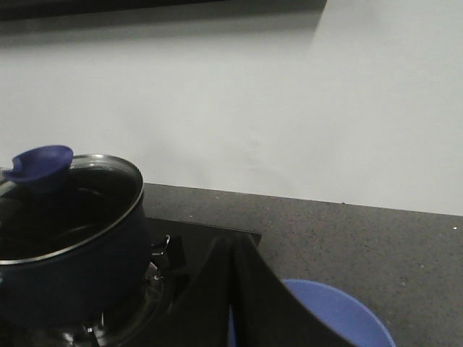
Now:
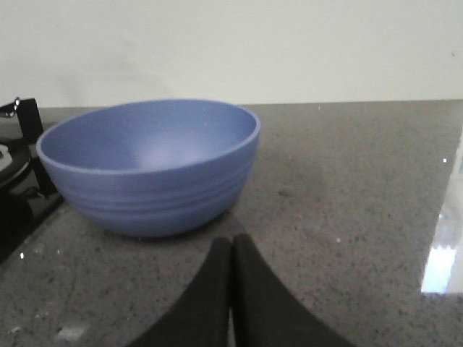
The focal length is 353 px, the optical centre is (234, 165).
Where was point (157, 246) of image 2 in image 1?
out of view
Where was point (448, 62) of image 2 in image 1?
out of view
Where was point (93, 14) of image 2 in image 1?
[224, 117]
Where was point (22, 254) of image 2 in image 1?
out of view
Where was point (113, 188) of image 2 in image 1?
out of view
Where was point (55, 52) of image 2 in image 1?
[189, 145]
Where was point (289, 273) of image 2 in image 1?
out of view
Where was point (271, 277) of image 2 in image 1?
on the gripper
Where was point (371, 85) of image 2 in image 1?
out of view
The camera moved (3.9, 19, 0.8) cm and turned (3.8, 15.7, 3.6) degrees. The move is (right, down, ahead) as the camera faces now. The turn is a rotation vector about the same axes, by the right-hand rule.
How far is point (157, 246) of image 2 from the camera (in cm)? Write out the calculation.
In image 1: out of view, so can't triangulate
Estimated depth ≈ 24.2 cm
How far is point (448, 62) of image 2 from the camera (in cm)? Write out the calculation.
In image 1: out of view, so can't triangulate
Estimated depth ≈ 53.6 cm
